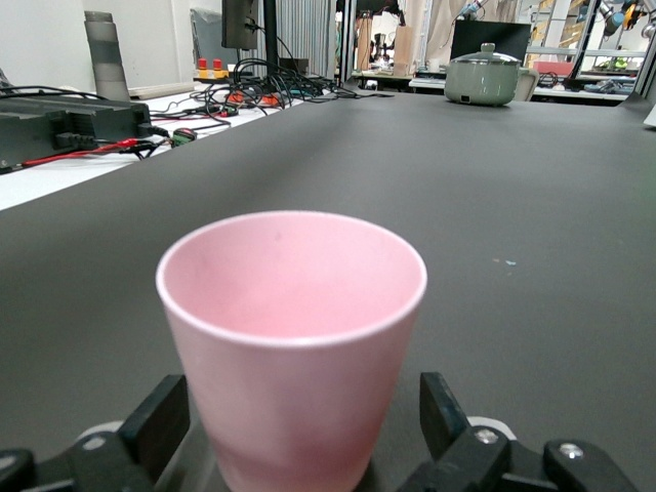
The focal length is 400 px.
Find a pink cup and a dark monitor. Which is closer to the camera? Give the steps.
Pink cup: pixel (290, 306), depth ≈ 15.3 cm
Dark monitor: pixel (240, 40), depth ≈ 123.5 cm
Compare the depths: 15.3 < 123.5
Answer: pink cup
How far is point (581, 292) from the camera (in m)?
0.27
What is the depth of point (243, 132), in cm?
73.2
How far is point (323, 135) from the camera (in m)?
0.73
